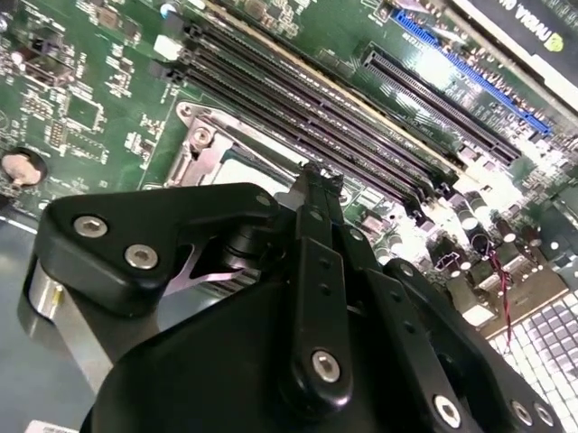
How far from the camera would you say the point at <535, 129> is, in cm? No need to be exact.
about 17 cm
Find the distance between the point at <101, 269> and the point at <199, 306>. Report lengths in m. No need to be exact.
about 0.19 m
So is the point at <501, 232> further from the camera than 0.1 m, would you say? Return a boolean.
true
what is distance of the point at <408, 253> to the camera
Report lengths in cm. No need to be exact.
about 22 cm
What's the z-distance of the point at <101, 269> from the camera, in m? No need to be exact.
about 0.07 m
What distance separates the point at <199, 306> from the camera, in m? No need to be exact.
about 0.24 m
